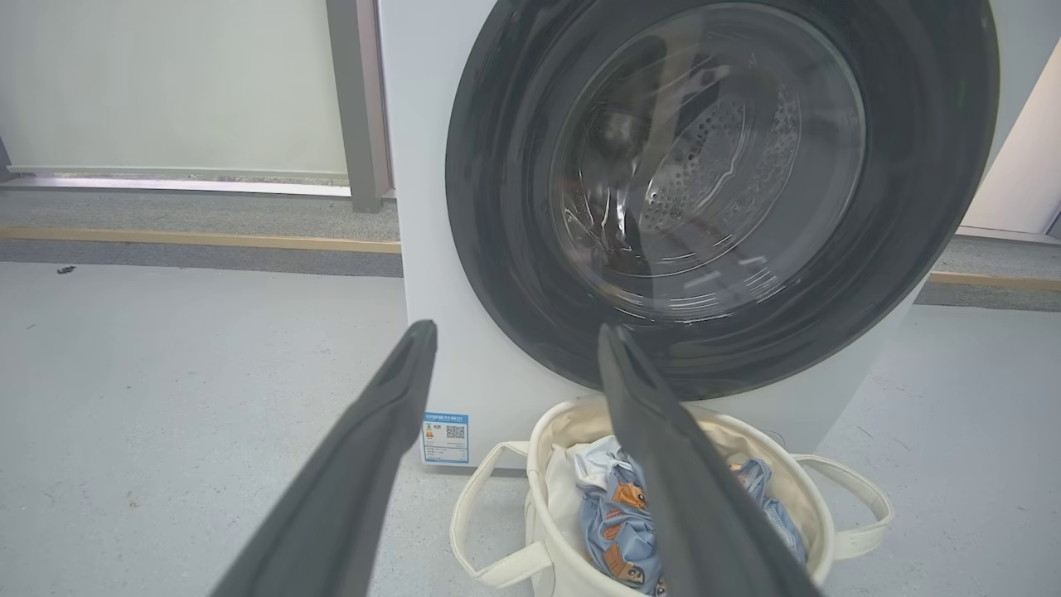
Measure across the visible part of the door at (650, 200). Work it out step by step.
Physical span ≈ 48.0 cm
Opposite edges: (448, 200), (970, 200)
Span in the image = 970 - 448 = 522 px
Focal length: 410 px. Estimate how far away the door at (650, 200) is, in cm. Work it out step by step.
Depth = focal length * physical span / span in the image = 410 * 48.0 / 522 = 37.7 cm
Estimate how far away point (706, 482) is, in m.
0.062
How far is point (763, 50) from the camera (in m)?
0.354
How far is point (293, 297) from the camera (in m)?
1.131
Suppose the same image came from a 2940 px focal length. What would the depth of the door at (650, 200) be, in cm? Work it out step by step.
Depth = focal length * physical span / span in the image = 2940 * 48.0 / 522 = 270.3 cm
